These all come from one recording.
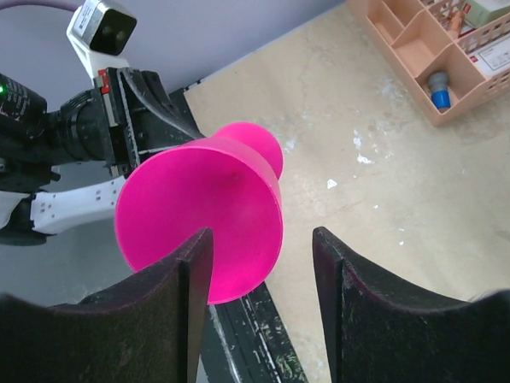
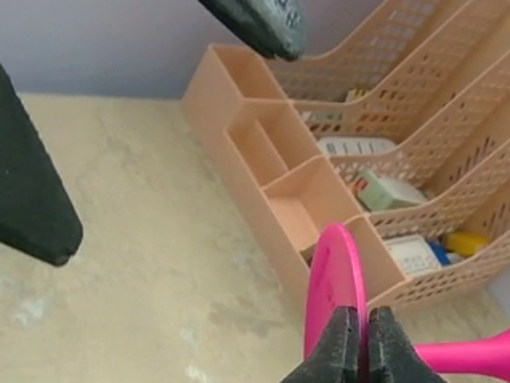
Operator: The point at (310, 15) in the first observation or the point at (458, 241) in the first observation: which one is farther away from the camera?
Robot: The point at (310, 15) in the first observation
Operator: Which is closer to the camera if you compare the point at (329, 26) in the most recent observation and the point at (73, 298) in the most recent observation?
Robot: The point at (73, 298) in the most recent observation
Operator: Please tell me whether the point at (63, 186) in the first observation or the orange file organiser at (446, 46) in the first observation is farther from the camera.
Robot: The point at (63, 186) in the first observation
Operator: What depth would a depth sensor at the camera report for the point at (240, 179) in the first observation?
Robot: Roughly 7.7 in
